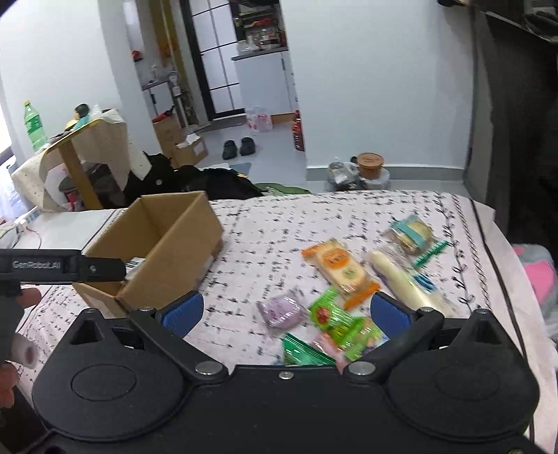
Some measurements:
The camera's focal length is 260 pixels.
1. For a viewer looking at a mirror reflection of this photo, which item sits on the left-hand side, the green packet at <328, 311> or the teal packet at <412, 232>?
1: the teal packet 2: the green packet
1: the teal packet
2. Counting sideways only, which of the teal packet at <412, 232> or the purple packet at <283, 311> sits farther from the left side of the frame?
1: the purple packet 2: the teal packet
2: the teal packet
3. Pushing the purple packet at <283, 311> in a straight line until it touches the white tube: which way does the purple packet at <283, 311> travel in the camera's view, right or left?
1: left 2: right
2: right
